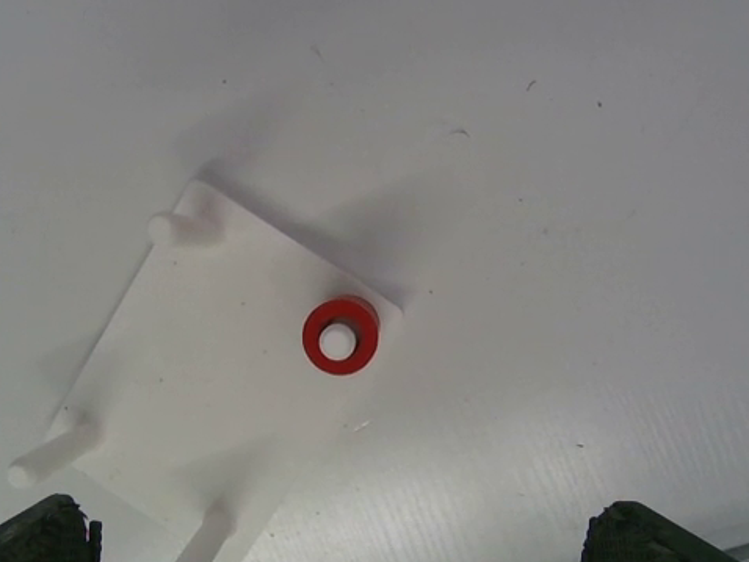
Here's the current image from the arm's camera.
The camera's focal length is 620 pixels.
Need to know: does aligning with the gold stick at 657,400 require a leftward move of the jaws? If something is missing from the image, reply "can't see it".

can't see it

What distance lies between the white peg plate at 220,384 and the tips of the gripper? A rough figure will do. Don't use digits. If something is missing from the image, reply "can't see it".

two hundred eleven millimetres

